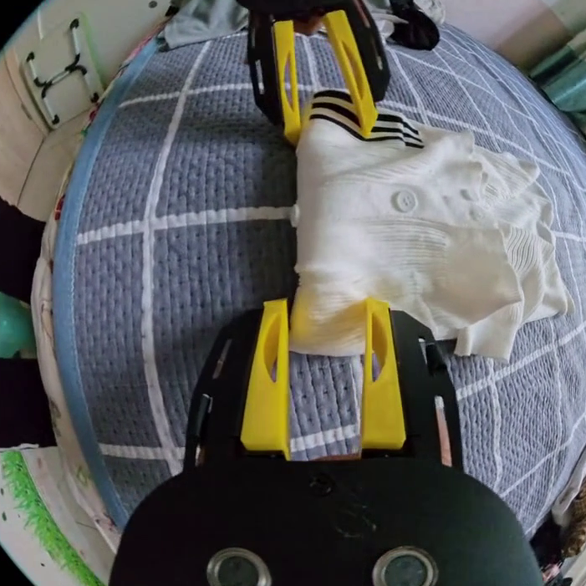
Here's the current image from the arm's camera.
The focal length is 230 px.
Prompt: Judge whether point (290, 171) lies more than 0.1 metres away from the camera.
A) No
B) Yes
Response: B

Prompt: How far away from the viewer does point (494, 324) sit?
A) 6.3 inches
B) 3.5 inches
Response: A

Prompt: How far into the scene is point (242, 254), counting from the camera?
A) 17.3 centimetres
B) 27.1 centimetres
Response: A

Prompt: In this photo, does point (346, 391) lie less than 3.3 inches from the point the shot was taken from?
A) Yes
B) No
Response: B

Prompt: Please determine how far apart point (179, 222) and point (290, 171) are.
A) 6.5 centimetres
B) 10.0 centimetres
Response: B

